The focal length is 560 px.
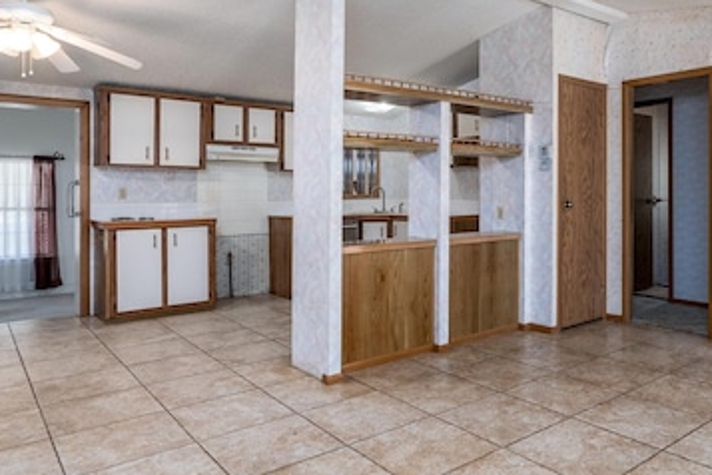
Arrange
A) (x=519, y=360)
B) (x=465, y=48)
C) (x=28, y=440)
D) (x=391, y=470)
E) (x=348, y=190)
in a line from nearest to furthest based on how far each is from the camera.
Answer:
(x=391, y=470) < (x=28, y=440) < (x=519, y=360) < (x=465, y=48) < (x=348, y=190)

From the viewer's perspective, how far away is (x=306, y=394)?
11.4 feet

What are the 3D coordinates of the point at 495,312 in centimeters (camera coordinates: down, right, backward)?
(61, 116, -455)

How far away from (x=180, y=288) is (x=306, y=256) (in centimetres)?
261

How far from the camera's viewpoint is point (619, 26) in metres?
4.54

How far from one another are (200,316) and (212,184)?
5.03 ft

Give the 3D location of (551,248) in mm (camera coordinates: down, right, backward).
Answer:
(94, 1617, -4435)

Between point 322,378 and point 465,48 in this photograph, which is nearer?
point 322,378

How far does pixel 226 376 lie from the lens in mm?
3916

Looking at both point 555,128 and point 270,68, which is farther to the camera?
point 270,68

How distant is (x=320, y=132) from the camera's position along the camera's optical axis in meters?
3.50

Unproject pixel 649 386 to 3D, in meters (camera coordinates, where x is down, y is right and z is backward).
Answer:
(0.91, 1.78, -3.24)

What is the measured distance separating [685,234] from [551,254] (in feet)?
7.19

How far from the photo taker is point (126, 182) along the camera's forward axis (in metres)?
6.16

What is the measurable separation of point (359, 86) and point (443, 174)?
941 mm

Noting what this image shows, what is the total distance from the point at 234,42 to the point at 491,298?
306 cm

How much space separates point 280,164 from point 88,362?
9.74ft

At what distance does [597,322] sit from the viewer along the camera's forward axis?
4777mm

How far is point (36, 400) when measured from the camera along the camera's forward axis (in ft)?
12.2

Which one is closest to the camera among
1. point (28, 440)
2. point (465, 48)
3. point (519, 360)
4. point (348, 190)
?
point (28, 440)

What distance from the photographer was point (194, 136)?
239 inches

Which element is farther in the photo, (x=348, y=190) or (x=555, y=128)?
(x=348, y=190)

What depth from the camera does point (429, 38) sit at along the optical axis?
491cm
